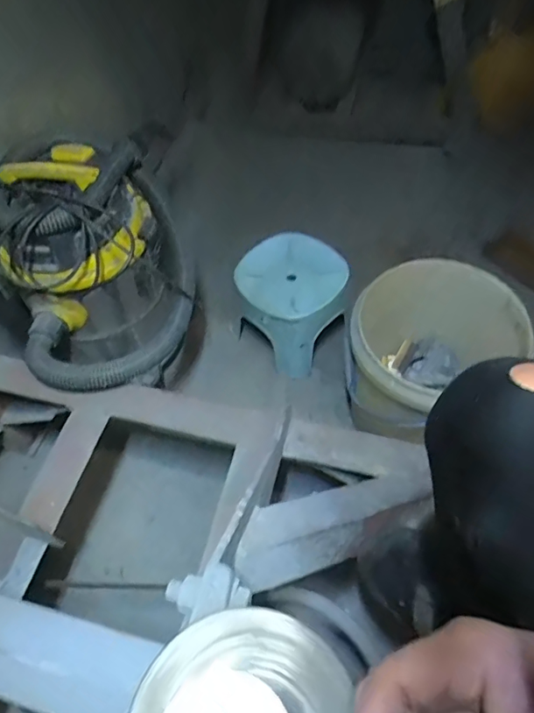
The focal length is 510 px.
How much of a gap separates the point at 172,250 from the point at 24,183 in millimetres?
250

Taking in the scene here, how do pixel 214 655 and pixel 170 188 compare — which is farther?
pixel 170 188

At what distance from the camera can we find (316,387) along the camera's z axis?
1079 mm

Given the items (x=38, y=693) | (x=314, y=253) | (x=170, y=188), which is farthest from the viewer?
(x=170, y=188)

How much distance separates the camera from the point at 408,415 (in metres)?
0.783

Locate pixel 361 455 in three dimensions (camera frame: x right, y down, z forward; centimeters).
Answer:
(13.6, 14.2, 72.5)

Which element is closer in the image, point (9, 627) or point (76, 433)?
point (9, 627)

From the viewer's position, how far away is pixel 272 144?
1.495 meters

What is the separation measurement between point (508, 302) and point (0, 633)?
835 millimetres

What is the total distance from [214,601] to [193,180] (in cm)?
151.5

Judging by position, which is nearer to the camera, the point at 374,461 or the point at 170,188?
the point at 374,461

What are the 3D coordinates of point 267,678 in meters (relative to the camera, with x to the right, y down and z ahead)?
(0.000, 0.201, 0.317)

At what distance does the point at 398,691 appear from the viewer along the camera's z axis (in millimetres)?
188

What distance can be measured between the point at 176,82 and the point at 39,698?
1490 millimetres

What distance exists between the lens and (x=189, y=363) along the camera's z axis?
1103 millimetres

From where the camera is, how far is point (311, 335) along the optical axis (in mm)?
1007

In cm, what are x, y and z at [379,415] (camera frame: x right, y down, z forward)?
(18.1, 9.5, 81.6)

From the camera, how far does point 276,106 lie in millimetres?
1404

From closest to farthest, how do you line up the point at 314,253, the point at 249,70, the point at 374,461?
the point at 374,461, the point at 314,253, the point at 249,70

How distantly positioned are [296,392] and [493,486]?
0.771m

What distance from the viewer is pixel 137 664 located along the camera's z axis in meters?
0.504

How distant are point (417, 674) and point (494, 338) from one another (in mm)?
836

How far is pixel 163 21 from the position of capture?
1.357 m
